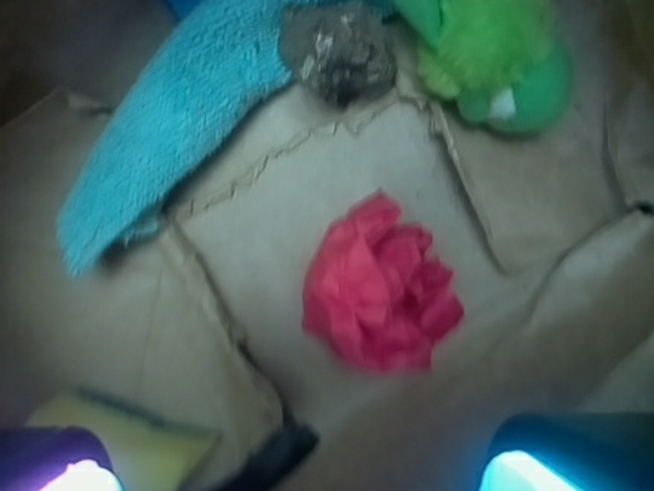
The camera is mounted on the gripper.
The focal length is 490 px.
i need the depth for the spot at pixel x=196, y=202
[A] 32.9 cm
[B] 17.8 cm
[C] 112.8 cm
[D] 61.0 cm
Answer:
B
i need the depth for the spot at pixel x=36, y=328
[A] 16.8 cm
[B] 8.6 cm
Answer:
A
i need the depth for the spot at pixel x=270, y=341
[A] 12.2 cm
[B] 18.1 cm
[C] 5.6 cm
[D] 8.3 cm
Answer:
B
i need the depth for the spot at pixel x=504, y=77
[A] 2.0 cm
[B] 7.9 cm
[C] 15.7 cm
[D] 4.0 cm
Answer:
C
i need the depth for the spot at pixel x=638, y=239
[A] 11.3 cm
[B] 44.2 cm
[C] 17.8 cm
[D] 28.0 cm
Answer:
C
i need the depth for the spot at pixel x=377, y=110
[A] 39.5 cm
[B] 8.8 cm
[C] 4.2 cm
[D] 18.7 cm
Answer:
D
